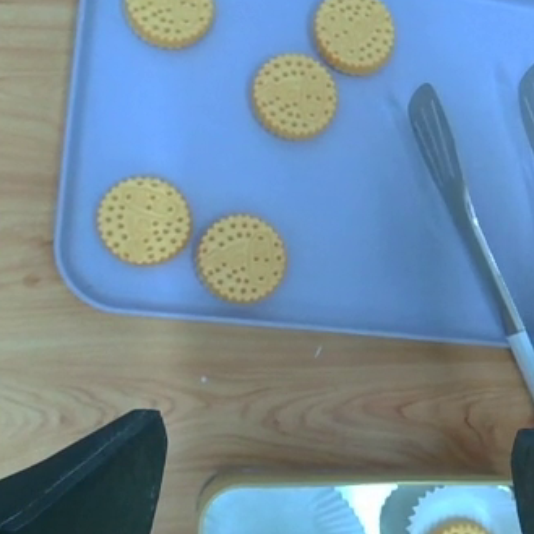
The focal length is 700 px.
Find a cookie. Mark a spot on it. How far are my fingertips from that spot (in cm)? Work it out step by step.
Where the fingertips would meet: pixel (335, 433), depth ≈ 14.9 cm
Cookie: pixel (171, 7), depth ≈ 38.0 cm
Forward = object depth - fingertip depth = 38.0 - 14.9 = 23.1 cm
Right of the fingertips ≈ -9.1 cm
Down from the fingertips ≈ -20.3 cm
Distance = √(forward² + right² + down²) = √(23.1² + (-9.1)² + (-20.3)²) = 32.1 cm
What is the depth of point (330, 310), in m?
0.39
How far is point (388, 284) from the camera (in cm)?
40.1
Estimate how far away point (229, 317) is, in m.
0.38
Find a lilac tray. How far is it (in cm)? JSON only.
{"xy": [380, 281], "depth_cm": 40.0}
